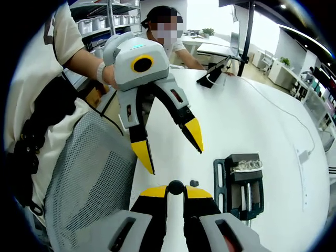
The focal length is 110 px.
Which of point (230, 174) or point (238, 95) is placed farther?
point (238, 95)

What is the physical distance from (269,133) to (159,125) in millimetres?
386

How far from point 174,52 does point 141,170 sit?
844 mm

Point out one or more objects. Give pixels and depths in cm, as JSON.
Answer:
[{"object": "stopper", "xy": [175, 185], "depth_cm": 11.9}]

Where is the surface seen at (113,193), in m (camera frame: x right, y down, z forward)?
(-0.137, 0.139, 0.201)

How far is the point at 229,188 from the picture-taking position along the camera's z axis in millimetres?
191

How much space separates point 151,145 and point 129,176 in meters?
0.100

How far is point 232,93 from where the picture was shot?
1.337 ft

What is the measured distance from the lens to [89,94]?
3.548ft

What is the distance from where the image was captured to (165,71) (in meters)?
0.136

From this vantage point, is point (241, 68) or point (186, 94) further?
point (241, 68)

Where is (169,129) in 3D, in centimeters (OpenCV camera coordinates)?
(-1.3, -1.1, 30.8)

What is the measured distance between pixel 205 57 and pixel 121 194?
3438 millimetres

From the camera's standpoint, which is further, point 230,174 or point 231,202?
point 230,174

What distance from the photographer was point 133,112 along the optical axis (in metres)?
0.143

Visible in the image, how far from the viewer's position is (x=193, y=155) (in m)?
0.260

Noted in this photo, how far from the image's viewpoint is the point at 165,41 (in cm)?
58.1

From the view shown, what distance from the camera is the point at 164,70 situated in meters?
0.130
